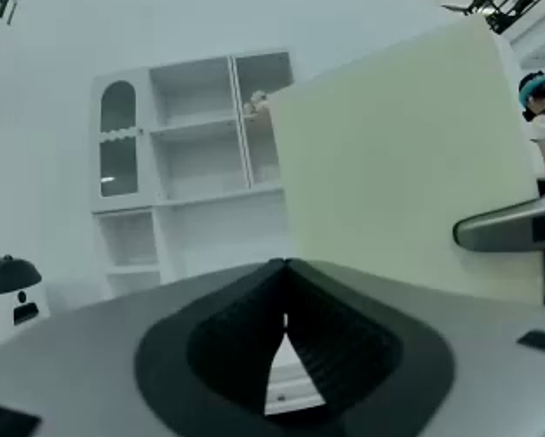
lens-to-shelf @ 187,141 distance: 4 ft
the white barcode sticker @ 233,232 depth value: no white barcode sticker in this image
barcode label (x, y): barcode label not visible
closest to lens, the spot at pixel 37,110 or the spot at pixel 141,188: the spot at pixel 141,188
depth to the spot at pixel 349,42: 4 ft
